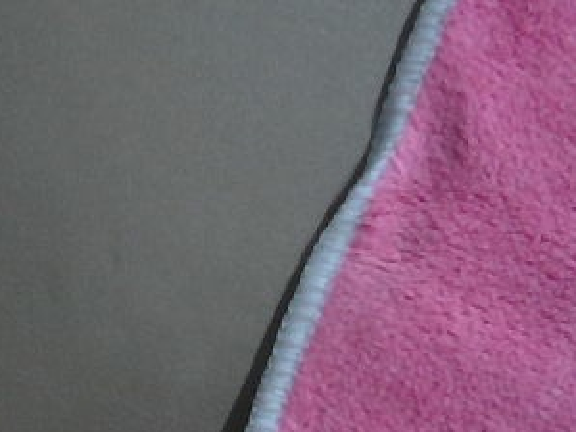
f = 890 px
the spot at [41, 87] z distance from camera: 0.18 meters.
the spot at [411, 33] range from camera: 0.20 meters.
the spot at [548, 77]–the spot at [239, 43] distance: 0.07 meters.
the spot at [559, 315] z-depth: 0.19 meters.
